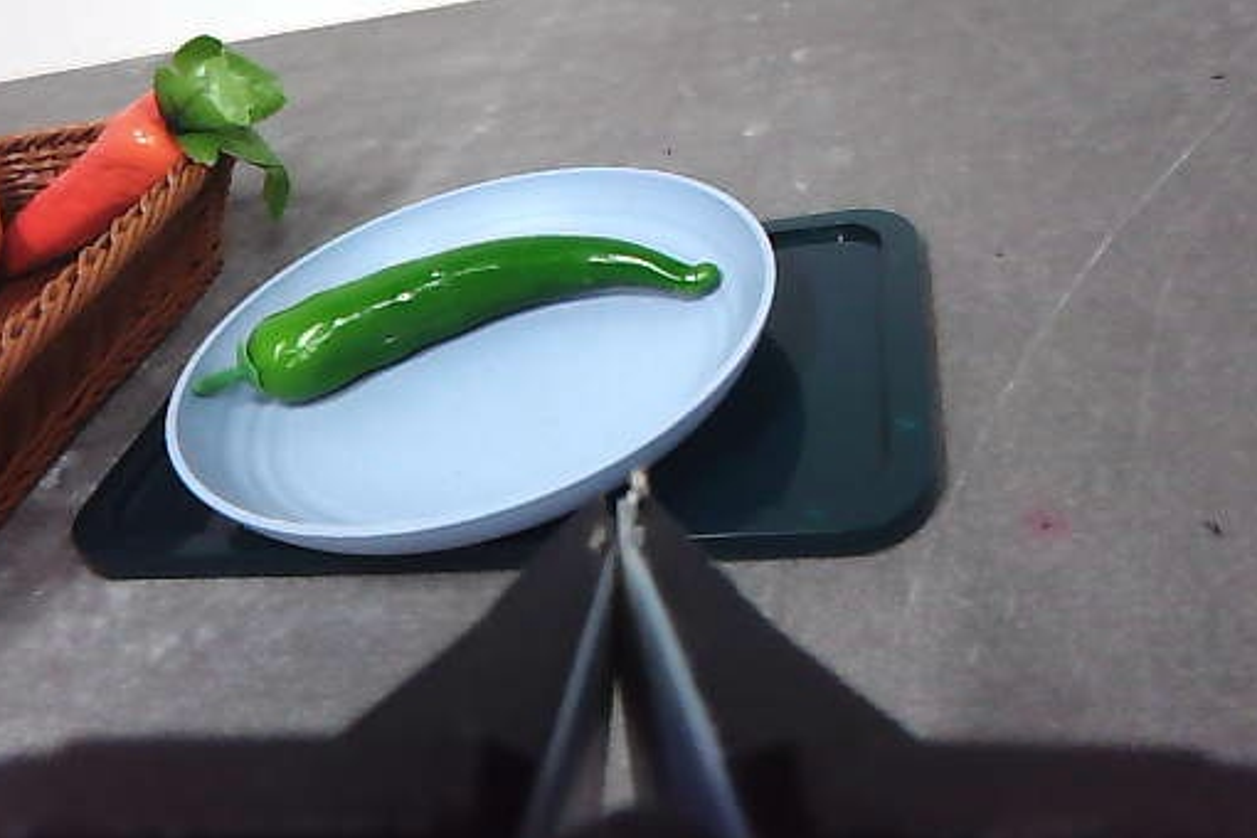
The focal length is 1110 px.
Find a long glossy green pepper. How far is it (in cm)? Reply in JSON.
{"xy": [356, 326], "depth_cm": 37.6}
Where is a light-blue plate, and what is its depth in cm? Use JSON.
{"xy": [518, 417], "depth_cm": 35.0}
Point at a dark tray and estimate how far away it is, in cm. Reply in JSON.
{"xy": [814, 462], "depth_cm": 30.7}
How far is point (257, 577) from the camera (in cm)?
32.6
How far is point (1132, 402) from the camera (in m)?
0.30
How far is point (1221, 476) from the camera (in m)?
0.28
